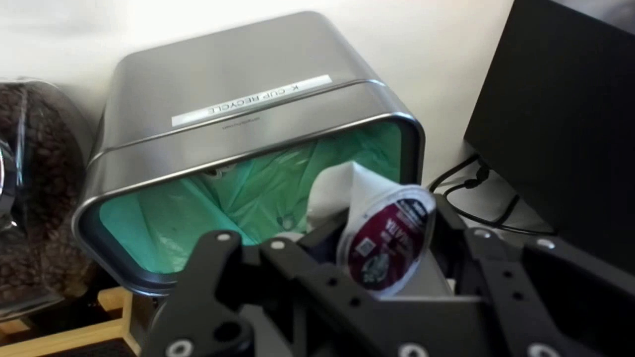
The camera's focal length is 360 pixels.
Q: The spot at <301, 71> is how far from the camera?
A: 28.5cm
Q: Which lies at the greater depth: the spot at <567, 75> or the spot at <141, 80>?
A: the spot at <567, 75>
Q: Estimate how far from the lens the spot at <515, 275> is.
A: 9.7cm
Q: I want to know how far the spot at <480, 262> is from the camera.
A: 10.3cm
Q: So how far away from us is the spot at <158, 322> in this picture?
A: 8.6cm
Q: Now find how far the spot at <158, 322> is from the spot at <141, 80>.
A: 28.0cm
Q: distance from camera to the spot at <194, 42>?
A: 36.1cm
